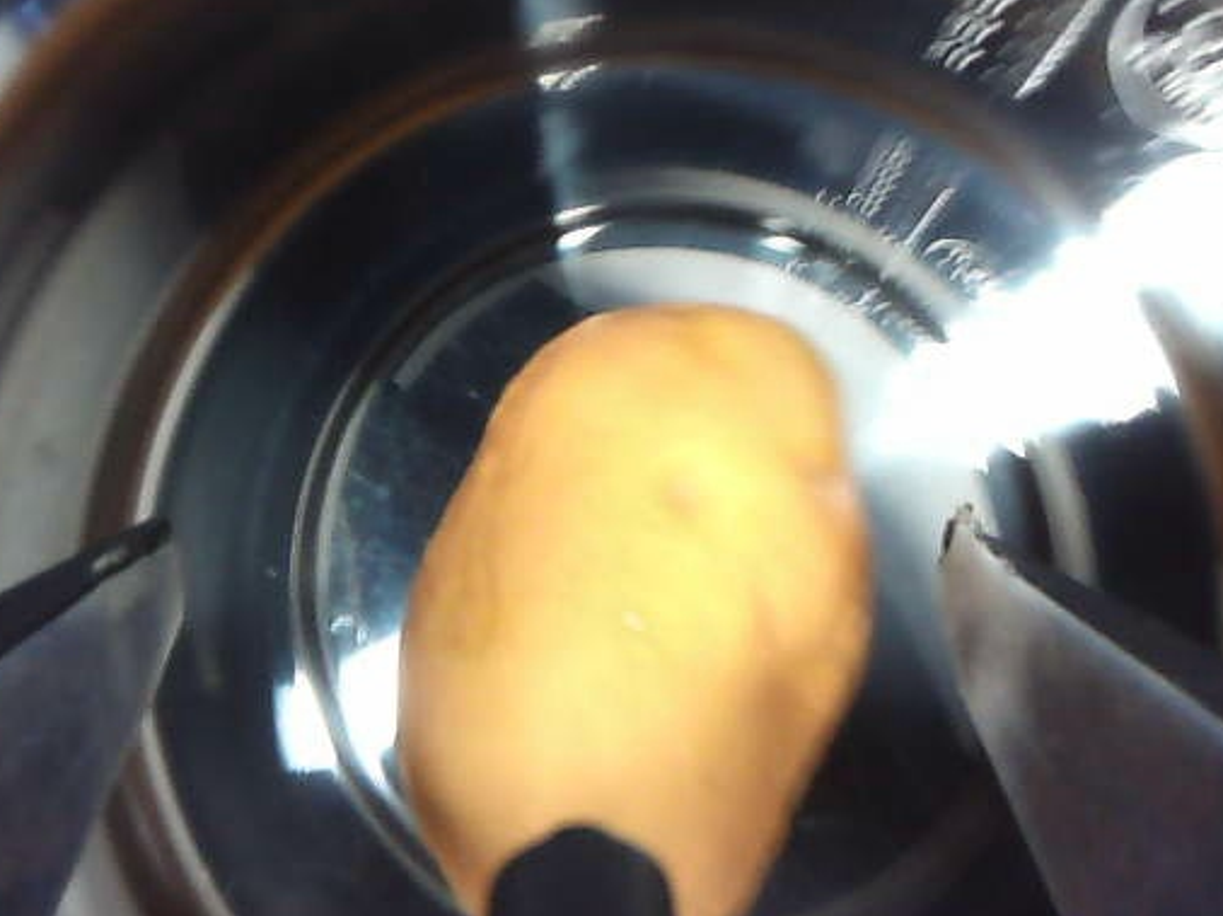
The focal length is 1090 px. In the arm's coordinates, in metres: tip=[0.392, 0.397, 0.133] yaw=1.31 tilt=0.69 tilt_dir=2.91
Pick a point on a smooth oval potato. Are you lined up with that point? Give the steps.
Smooth oval potato: at (639, 595)
Where the gripper would land, going straight down: (562, 549)
Gap right in the image ≈ 0.009 m
Gap up in the image ≈ -0.006 m
Image right, in the arm's axes = (cos(yaw), sin(yaw)) = (cos(1.31), sin(1.31)) = (0.258, 0.966)
Image up, in the arm's axes = (-sin(yaw), cos(yaw)) = (-0.966, 0.258)
Move = gap right × image right + gap up × image up = 0.009 × (0.258, 0.966) + (-0.006) × (-0.966, 0.258) = (0.008, 0.007) m
New position = tip + move = (0.392, 0.397) + (0.008, 0.007) = (0.400, 0.404) m
Length of the move = √(0.008² + 0.007²) = 0.011 m
Lined up (within 0.02 m)? 0.011 < 0.02, so yes
